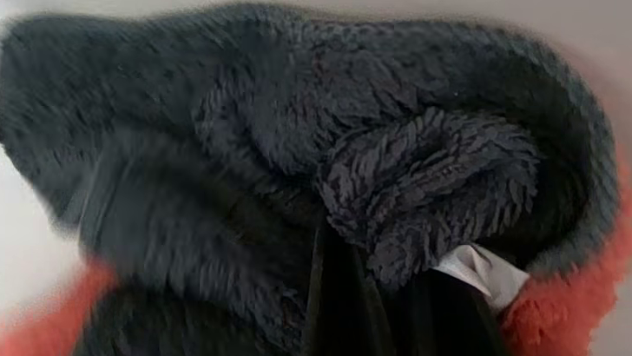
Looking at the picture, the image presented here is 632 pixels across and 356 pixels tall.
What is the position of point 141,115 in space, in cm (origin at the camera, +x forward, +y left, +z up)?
(13.4, 4.1, 1.4)

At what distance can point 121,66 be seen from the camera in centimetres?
13.7

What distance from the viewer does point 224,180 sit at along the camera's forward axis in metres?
0.124

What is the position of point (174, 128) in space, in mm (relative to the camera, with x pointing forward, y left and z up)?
(132, 33, 11)

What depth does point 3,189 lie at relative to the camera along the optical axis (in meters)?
0.160

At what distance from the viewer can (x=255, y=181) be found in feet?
0.406

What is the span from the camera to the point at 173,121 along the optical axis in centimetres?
13.3

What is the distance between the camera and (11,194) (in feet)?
0.526

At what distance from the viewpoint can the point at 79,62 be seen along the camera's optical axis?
0.140 m

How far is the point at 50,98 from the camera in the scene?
141 millimetres

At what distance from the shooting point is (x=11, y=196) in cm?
16.0
